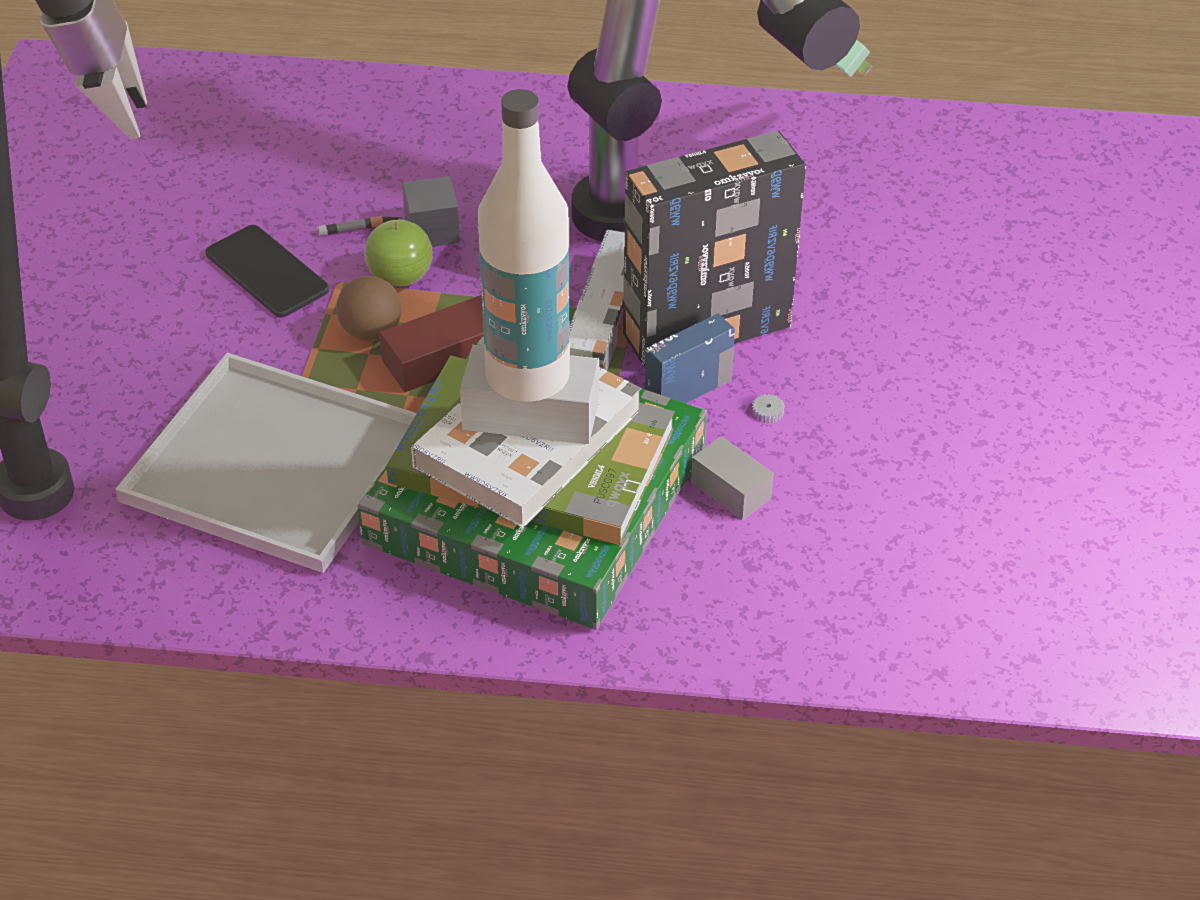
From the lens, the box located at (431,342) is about 2.08m away.
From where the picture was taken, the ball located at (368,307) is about 2.09m away.
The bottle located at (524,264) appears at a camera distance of 1.73m.
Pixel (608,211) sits 2.24m from the camera.
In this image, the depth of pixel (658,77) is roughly 3.77m.
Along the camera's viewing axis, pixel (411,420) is 2.05m out.
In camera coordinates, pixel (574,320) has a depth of 2.11m.
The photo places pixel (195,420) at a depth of 2.06m.
